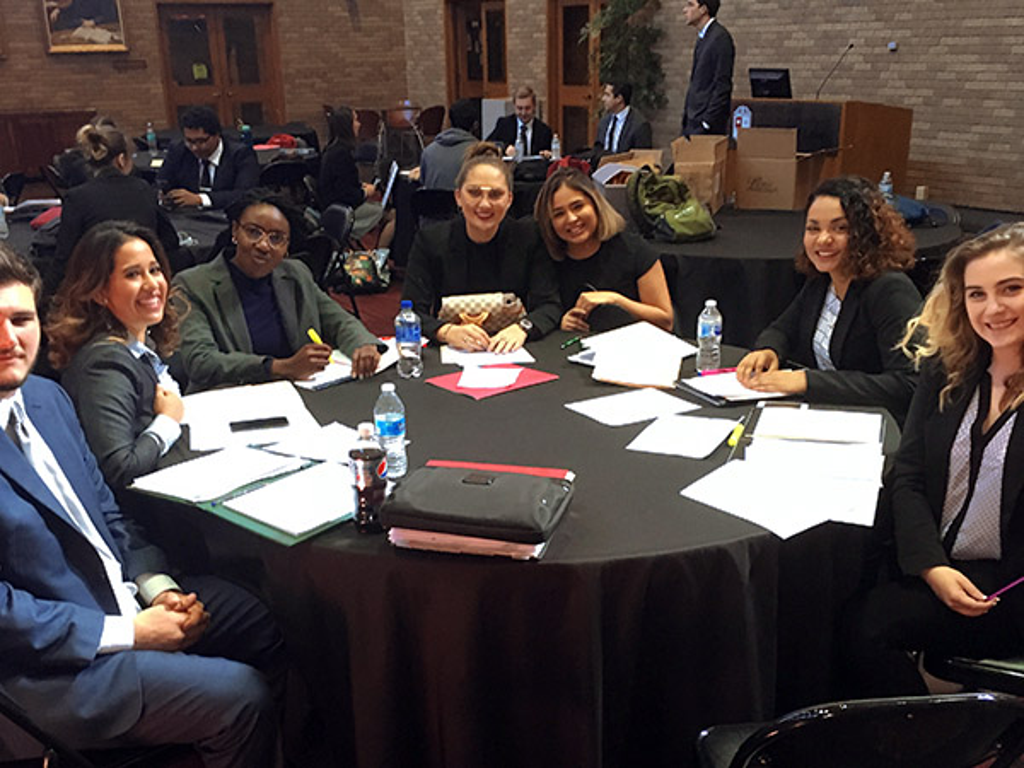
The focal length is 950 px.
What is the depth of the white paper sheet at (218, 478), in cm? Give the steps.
Edges: (129, 487), (308, 463)
True size: about 41.2 cm
Size in the image = sqrt((308 - 129)^2 + (487 - 463)^2) = 181 px
Depth = focal length * true size / size in the image = 950 * 41.2 / 181 = 216.2 cm
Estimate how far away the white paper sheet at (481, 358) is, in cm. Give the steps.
Edges: (440, 356), (534, 358)
True size: about 30.6 cm
Size in the image = sqrt((534 - 440)^2 + (358 - 356)^2) = 94 px
Depth = focal length * true size / size in the image = 950 * 30.6 / 94 = 309.3 cm
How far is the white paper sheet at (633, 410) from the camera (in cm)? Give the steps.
Edges: (565, 405), (699, 406)
True size: about 36.3 cm
Size in the image = sqrt((699 - 565)^2 + (406 - 405)^2) = 134 px
Depth = focal length * true size / size in the image = 950 * 36.3 / 134 = 257.4 cm
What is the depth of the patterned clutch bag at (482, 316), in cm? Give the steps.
Edges: (438, 318), (526, 311)
True size: about 31.3 cm
Size in the image = sqrt((526 - 438)^2 + (318 - 311)^2) = 88 px
Depth = focal length * true size / size in the image = 950 * 31.3 / 88 = 337.9 cm
